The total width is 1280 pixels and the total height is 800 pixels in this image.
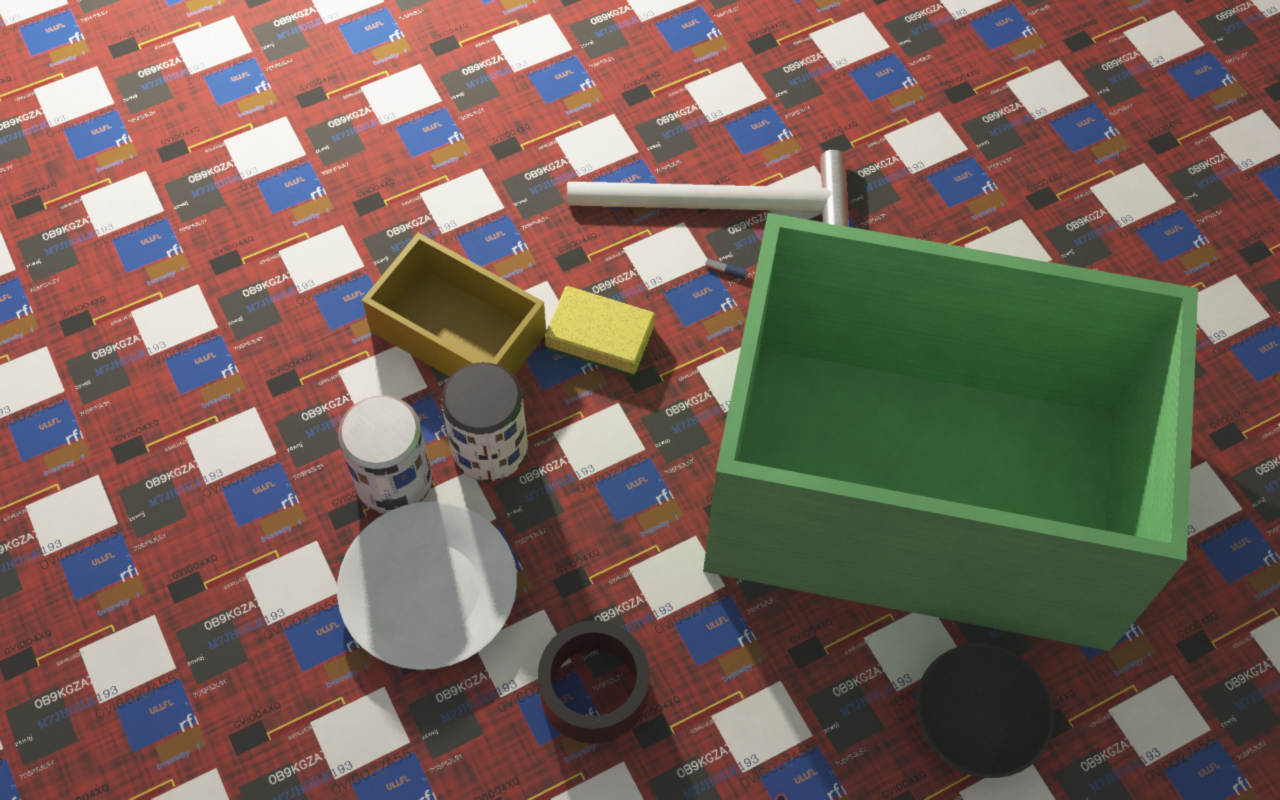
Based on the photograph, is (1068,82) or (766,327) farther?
(1068,82)

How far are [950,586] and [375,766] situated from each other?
0.531 m

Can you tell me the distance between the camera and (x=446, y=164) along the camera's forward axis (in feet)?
5.553

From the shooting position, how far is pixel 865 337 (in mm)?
1529

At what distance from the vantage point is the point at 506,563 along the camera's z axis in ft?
4.783

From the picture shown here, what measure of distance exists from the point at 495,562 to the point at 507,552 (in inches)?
0.60

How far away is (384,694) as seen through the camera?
55.82 inches

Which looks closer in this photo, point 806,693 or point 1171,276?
point 806,693

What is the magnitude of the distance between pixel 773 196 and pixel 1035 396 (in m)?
0.340

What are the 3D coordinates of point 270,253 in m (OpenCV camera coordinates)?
(-0.384, -0.152, 1.637)

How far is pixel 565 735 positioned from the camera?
1400mm

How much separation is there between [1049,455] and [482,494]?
552mm

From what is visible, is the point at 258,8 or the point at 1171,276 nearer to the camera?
the point at 1171,276

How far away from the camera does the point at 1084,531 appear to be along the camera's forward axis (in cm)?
126.2

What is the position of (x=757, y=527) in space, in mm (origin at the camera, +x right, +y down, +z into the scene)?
(102, 110, 1364)

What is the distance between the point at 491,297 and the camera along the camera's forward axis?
1589 mm

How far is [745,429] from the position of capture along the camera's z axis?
154.4 cm
